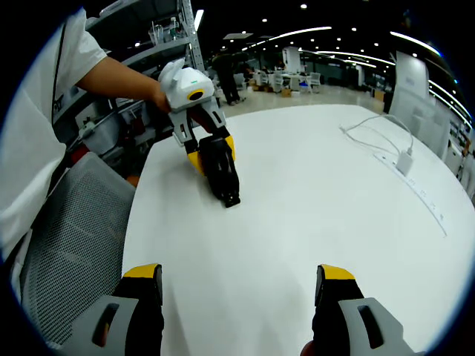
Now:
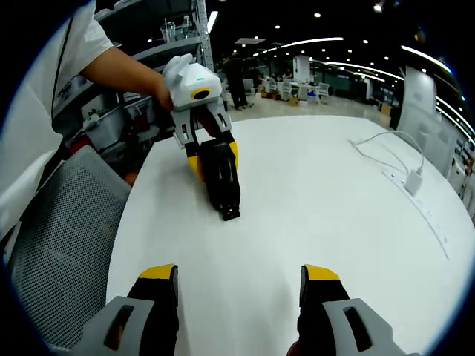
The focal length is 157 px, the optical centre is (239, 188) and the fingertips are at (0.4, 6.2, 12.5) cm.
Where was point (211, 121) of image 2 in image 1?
[207, 119]
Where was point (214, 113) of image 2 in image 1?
[209, 112]
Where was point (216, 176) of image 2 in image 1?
[216, 168]
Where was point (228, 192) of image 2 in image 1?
[228, 182]
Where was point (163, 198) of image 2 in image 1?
[167, 195]
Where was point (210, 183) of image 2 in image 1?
[210, 175]
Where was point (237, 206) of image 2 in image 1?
[237, 193]
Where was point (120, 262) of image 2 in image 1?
[132, 258]
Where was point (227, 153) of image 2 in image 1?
[224, 147]
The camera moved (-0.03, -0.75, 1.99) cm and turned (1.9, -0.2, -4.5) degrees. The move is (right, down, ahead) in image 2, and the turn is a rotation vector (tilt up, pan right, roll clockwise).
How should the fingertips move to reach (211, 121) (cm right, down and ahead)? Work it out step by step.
Same point in image 1: (207, 119)
Lens distortion: small
Without the rotation = (207, 119) rotated by (-1.9, 0.2, 4.5) degrees = (213, 123)
Parallax in x = 213 - 211 = 2 px, too small to triangulate
Depth ≈ 25.4 cm
Right of the camera ≈ -4.9 cm
Down from the camera ≈ -11.7 cm
Offset = (right, down, depth) - fingertips = (-4.9, -11.7, 25.4) - (0.4, 6.2, 12.5) = (-5.3, -17.9, 12.9) cm
Would closing now pinch that exact spot? no
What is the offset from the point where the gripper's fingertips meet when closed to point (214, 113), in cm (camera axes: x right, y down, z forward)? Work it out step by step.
Same point in image 1: (209, 112)
Lens distortion: small
Without the rotation = (209, 112) rotated by (-1.9, 0.2, 4.5) degrees = (216, 116)
Parallax in y = 116 - 113 = 3 px, too small to triangulate
Depth ≈ 24.0 cm
Right of the camera ≈ -4.3 cm
Down from the camera ≈ -12.5 cm
Offset = (right, down, depth) - fingertips = (-4.3, -12.5, 24.0) - (0.4, 6.2, 12.5) = (-4.7, -18.7, 11.5) cm
Would closing now pinch that exact spot? no
